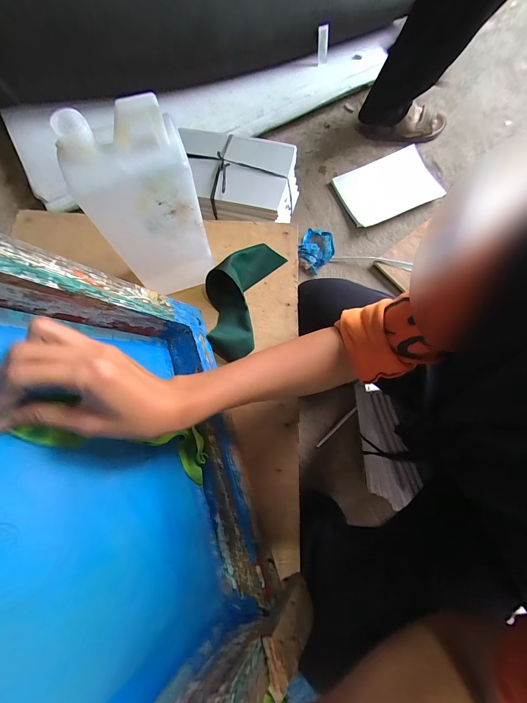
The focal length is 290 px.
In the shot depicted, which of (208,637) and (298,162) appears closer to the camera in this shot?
(208,637)

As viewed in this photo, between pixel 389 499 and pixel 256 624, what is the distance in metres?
0.456

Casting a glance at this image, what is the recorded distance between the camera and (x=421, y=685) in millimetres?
225

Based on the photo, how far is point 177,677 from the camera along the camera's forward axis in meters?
0.216

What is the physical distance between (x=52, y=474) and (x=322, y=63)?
1.455 m

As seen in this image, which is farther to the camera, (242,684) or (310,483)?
(310,483)

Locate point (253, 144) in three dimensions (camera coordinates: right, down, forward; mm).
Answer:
(-23, -469, 659)

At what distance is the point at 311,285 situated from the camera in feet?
1.439

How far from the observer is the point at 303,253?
2.608ft

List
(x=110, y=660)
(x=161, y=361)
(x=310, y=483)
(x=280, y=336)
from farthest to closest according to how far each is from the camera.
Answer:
(x=310, y=483) → (x=280, y=336) → (x=161, y=361) → (x=110, y=660)

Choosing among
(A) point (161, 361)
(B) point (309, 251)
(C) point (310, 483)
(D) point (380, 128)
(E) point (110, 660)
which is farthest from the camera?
(D) point (380, 128)

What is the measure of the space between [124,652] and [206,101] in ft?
4.234

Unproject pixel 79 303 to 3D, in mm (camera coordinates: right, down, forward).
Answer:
(-149, -39, 235)

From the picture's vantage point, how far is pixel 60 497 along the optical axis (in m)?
0.200

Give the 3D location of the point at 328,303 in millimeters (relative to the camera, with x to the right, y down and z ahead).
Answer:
(100, -73, 444)

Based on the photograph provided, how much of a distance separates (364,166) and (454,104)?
0.511 meters

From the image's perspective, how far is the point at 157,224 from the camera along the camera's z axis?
0.934ft

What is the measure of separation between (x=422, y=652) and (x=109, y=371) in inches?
13.29

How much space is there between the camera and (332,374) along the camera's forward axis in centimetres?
31.3

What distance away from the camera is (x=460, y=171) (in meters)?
0.990

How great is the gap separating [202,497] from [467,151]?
1365 millimetres

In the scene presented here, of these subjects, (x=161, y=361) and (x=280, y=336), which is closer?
(x=161, y=361)

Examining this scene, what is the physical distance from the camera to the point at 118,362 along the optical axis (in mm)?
203
